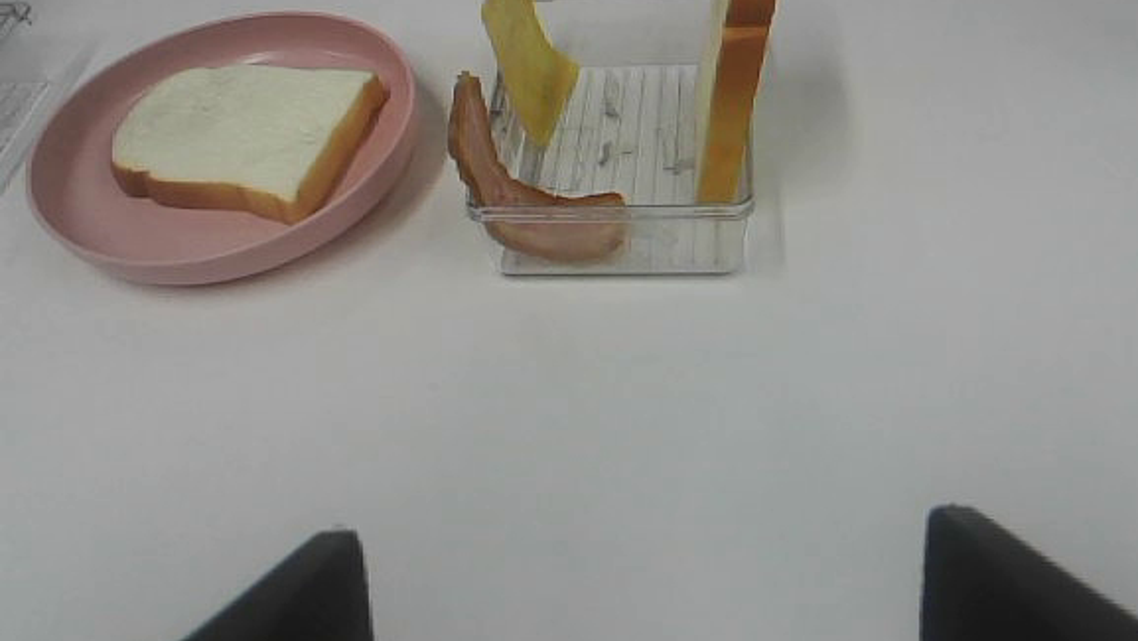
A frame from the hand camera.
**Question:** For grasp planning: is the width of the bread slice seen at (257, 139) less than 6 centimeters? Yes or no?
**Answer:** No

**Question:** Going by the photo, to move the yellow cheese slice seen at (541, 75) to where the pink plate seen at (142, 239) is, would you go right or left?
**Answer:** left

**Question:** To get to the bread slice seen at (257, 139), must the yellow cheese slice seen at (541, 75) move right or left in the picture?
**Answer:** left

